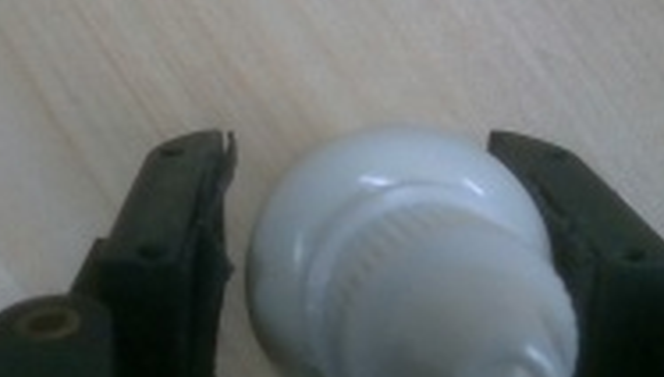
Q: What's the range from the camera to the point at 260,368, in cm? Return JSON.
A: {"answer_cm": 12.6}
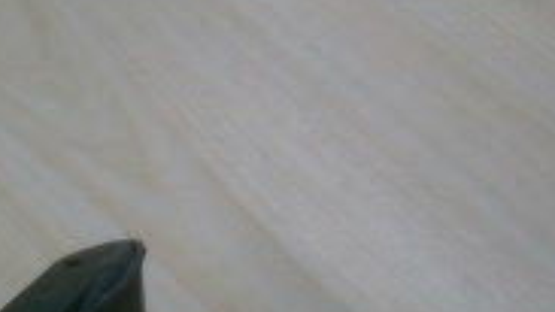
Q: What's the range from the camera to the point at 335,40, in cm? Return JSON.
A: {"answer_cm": 16.7}
